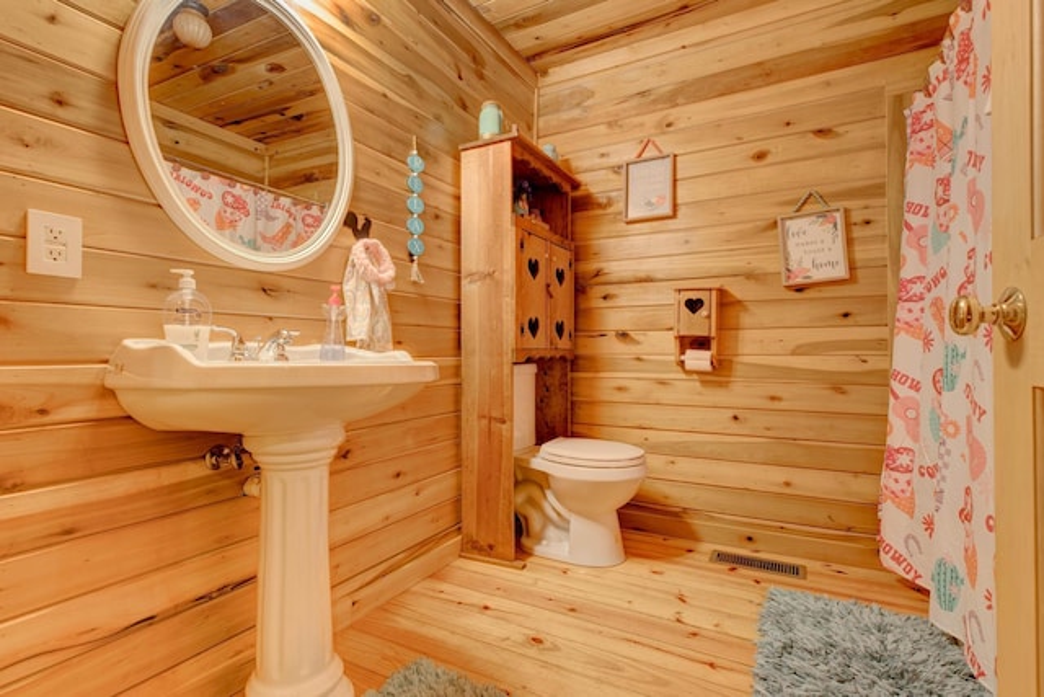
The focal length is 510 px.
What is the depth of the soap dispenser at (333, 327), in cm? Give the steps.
Endpoints: (332, 285), (332, 361)
True size ≈ 20.6 cm
Size in pixels = 361 - 285 = 76 px
Depth = focal length * true size / size in pixels = 510 * 20.6 / 76 = 138.2 cm
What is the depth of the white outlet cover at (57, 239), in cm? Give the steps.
Endpoints: (54, 212), (54, 277)
True size ≈ 12.2 cm
Size in pixels = 277 - 212 = 65 px
Depth = focal length * true size / size in pixels = 510 * 12.2 / 65 = 95.7 cm
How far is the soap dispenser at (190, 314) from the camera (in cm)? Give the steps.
Endpoints: (191, 269), (185, 349)
True size ≈ 17.6 cm
Size in pixels = sqrt((191 - 185)^2 + (349 - 269)^2) = 80 px
Depth = focal length * true size / size in pixels = 510 * 17.6 / 80 = 112.2 cm
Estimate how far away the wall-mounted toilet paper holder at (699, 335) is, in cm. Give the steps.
Endpoints: (697, 288), (696, 372)
True size ≈ 37.0 cm
Size in pixels = sqrt((697 - 696)^2 + (372 - 288)^2) = 84 px
Depth = focal length * true size / size in pixels = 510 * 37.0 / 84 = 224.6 cm
